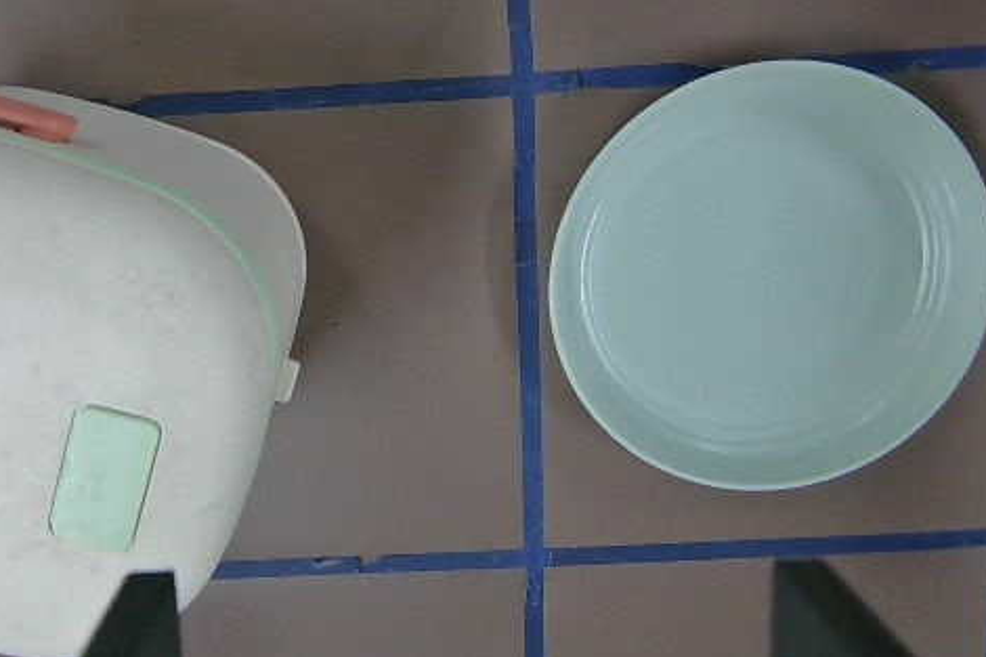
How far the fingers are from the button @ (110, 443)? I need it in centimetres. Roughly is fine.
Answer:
about 16 cm
